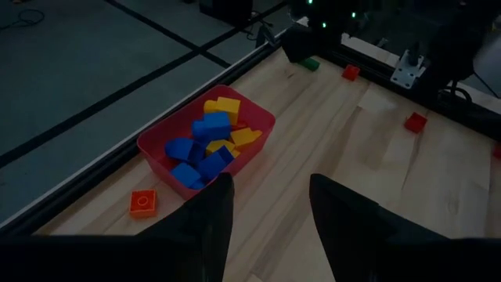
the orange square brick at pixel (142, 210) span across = 3.3 centimeters
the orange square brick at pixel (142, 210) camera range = 33.3 centimeters
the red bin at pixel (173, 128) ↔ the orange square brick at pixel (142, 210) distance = 13.1 centimeters
